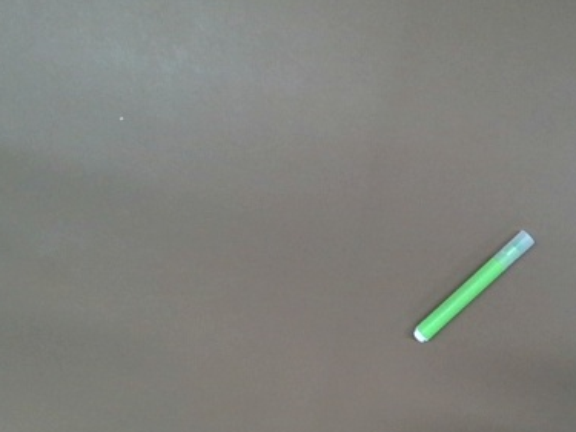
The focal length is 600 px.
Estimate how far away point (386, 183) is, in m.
0.518
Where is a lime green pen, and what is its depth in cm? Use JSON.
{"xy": [523, 243], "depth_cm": 51.4}
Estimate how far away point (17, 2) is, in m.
0.507
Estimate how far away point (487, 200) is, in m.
0.516
